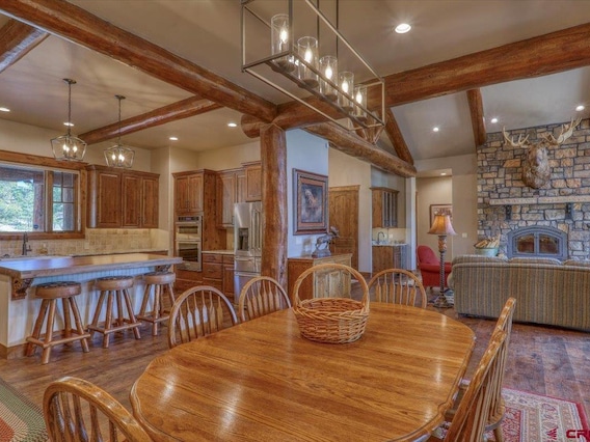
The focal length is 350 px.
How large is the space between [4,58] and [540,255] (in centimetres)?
934

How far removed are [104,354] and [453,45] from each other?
14.7 ft

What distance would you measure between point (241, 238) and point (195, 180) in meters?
1.79

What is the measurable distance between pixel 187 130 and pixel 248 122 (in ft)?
5.48

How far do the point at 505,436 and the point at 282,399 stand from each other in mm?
1922

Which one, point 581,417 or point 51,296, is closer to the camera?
point 581,417

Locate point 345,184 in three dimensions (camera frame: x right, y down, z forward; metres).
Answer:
(1.27, -0.94, 8.98)

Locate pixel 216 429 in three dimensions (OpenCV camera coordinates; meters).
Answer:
(-0.21, 0.55, 0.91)

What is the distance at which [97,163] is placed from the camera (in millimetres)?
6298

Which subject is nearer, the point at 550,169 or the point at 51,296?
the point at 51,296

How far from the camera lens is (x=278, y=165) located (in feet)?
14.6

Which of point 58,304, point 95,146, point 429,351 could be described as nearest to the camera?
point 429,351

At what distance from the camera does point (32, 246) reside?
5433 millimetres

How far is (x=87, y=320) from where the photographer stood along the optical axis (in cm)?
397

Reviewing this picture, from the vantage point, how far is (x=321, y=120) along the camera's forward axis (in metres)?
4.22

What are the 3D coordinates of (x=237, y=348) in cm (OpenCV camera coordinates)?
(-25, 55, 151)

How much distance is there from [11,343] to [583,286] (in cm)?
620

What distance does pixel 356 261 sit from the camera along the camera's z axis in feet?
28.5

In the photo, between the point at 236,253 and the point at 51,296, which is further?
the point at 236,253

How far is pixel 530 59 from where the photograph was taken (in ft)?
10.4

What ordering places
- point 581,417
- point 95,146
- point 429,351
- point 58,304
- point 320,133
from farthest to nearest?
point 95,146 > point 320,133 > point 58,304 > point 581,417 > point 429,351

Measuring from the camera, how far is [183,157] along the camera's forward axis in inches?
280

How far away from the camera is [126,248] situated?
6669 mm
